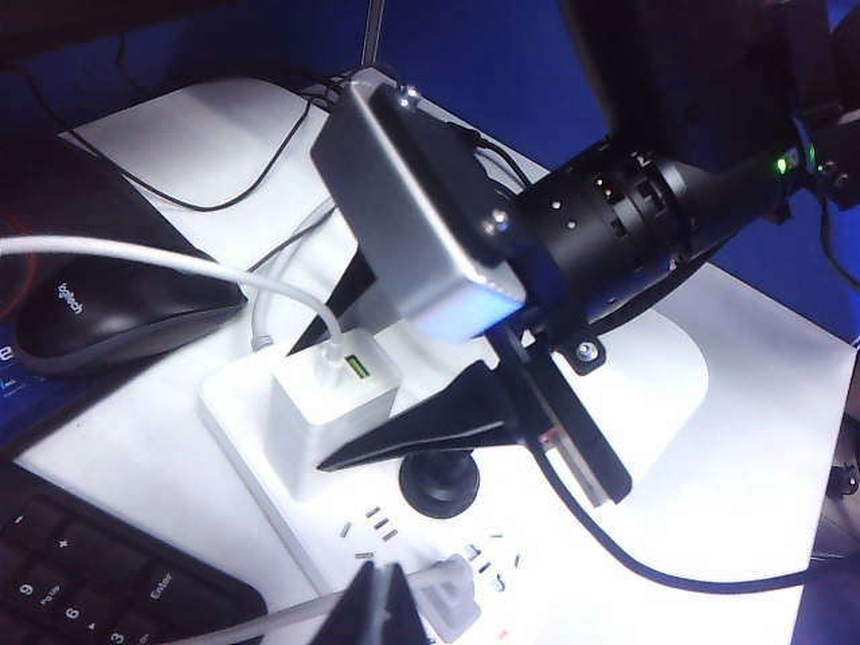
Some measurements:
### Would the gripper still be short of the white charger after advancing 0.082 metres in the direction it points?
yes

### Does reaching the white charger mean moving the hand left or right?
left

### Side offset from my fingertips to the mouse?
left: 0.156 metres

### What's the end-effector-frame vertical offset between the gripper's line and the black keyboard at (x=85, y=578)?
down: 0.117 metres

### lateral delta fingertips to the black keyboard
left: 0.126 metres

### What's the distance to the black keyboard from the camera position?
approx. 0.231 metres

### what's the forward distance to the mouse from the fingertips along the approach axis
approx. 0.195 metres

